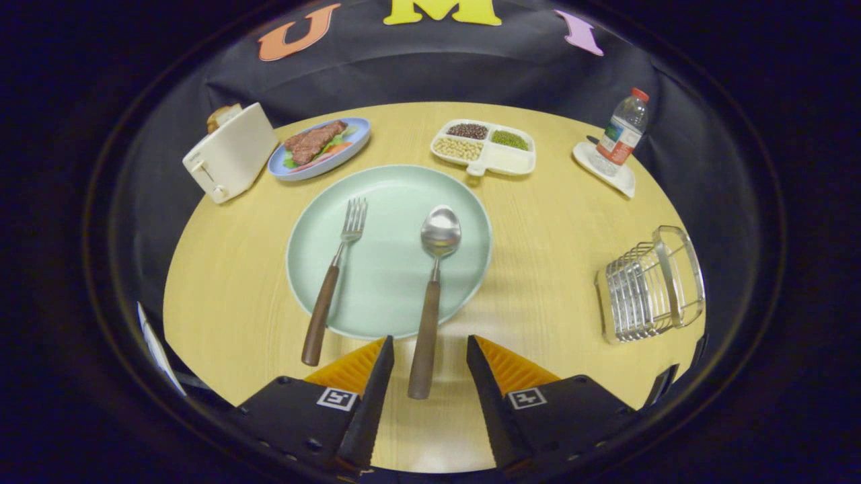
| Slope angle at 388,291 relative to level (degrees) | 4 degrees |
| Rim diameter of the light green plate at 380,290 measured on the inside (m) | 0.20 m |
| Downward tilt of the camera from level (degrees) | 59 degrees |
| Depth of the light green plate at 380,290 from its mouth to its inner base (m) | 0.02 m |
